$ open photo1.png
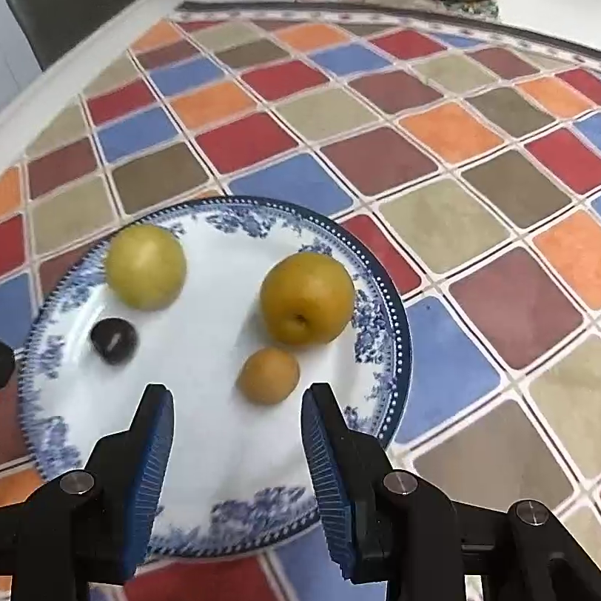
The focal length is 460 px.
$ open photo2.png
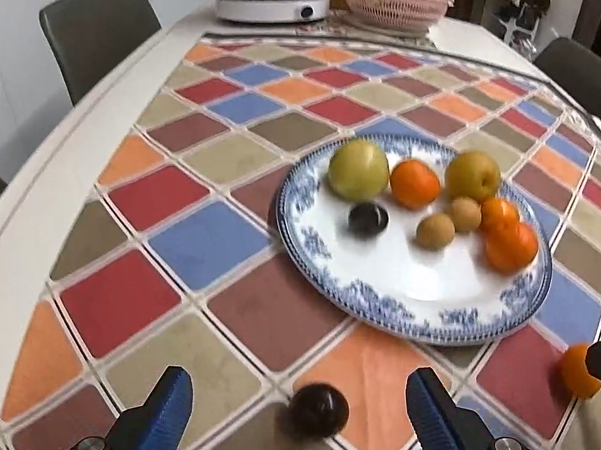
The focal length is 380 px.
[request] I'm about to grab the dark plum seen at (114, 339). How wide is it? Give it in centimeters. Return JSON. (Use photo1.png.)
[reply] {"estimate_cm": 2.5}
